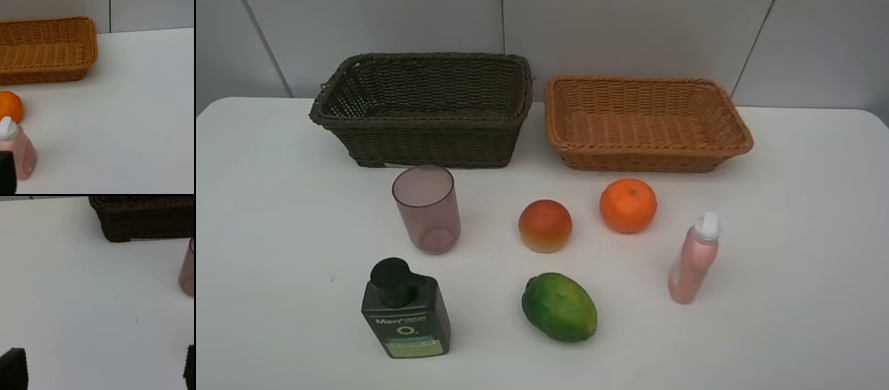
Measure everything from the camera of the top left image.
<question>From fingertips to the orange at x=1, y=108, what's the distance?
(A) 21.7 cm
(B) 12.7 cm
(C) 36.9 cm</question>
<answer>C</answer>
